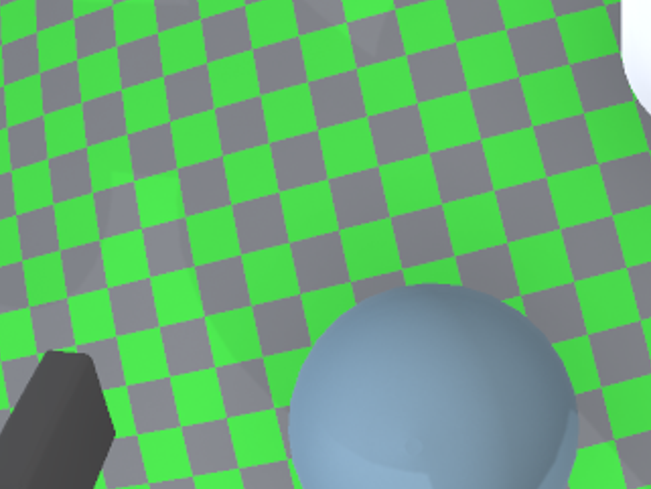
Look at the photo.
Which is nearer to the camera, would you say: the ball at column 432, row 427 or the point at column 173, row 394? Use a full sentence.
Looking at the ball at column 432, row 427 and the point at column 173, row 394, what sits nearer the lens is the ball at column 432, row 427.
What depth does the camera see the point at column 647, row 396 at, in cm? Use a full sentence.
The point at column 647, row 396 sits 17.8 cm from the camera.
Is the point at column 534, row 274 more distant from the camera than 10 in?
No.
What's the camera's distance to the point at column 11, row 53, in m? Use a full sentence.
The distance from the camera to the point at column 11, row 53 is 0.228 m.
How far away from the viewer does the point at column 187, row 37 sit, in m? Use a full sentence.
Measured from the camera, the point at column 187, row 37 is 0.214 m away.
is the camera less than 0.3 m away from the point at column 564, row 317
Yes.
